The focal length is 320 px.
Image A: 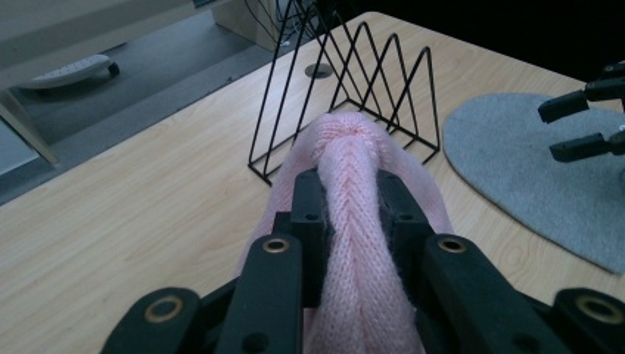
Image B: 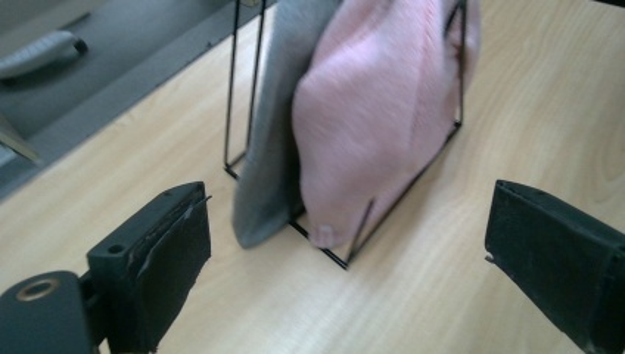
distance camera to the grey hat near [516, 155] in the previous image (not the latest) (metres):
0.40
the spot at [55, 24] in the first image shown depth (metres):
1.06
